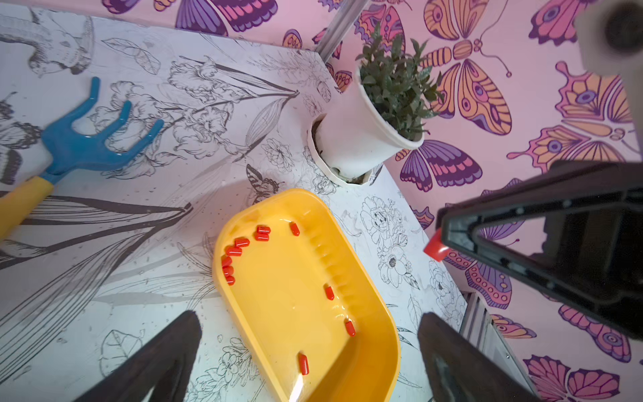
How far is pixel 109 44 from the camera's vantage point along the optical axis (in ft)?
0.98

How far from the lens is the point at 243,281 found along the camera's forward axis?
0.893 feet

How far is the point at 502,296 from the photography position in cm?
53.5

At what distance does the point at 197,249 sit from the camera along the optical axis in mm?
261

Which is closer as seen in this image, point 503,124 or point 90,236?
point 90,236

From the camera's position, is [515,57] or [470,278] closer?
[515,57]

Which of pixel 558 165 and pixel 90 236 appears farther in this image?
pixel 90 236

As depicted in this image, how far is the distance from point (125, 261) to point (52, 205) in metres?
0.08

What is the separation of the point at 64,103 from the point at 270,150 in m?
0.24

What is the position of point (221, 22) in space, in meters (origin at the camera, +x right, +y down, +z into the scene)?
(-0.171, -0.317, 0.437)

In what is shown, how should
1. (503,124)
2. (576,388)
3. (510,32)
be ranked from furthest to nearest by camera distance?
(576,388), (503,124), (510,32)

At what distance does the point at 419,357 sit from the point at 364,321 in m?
0.16

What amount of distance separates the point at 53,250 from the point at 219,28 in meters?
0.44

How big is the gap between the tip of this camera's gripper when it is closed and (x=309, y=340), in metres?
0.23

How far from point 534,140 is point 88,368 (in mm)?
689

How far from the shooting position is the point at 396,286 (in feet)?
1.40

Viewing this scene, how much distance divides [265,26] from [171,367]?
1.920 feet

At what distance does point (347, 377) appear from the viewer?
0.972 ft

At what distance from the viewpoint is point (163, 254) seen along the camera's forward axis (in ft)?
0.79

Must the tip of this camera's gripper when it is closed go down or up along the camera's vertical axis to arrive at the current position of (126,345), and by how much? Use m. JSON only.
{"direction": "down", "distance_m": 0.072}

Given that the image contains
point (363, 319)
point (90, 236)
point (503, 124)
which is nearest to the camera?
point (90, 236)

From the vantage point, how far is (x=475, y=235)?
0.374 feet

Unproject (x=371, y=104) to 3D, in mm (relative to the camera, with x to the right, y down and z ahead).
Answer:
(91, -128, 332)

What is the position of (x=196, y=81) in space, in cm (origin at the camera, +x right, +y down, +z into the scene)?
(-17.9, -17.0, 35.4)

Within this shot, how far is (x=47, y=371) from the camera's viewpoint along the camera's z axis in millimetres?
170

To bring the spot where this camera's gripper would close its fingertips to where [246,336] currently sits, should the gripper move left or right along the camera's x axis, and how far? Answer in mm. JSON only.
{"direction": "left", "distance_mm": 56}

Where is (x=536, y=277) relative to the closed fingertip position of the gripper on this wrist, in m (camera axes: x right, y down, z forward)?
(0.108, -0.014, 0.013)
